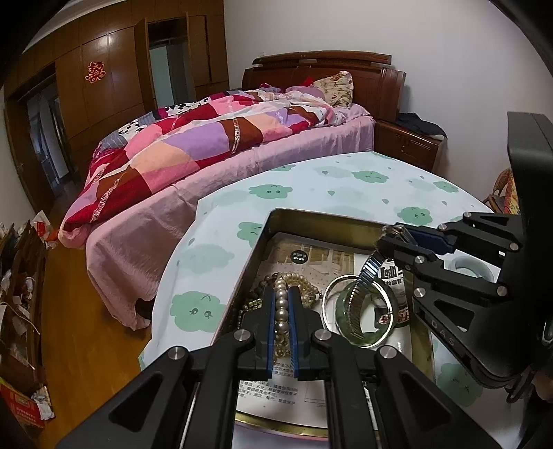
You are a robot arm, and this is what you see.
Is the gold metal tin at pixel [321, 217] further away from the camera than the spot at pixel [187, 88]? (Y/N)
N
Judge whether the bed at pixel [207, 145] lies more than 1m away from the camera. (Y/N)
N
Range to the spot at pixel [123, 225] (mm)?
Close to 575mm.
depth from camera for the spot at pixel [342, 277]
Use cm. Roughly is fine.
20cm from the camera.
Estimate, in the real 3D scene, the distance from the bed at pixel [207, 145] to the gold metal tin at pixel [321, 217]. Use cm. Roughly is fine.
roughly 72cm
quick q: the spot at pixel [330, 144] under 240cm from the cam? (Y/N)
Y
